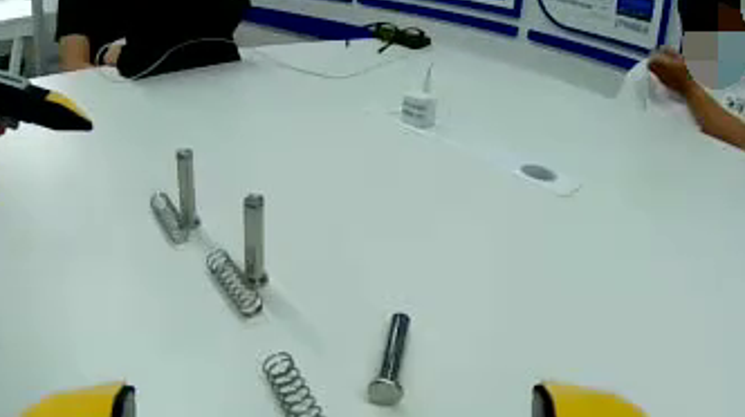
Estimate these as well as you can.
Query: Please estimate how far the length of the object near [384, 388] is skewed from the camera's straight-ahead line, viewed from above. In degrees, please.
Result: 9 deg
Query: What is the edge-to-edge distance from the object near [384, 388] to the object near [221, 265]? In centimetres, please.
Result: 7 cm
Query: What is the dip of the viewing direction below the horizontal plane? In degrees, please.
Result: 29 deg
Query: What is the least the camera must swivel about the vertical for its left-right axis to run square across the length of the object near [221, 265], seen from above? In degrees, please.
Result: 44 deg
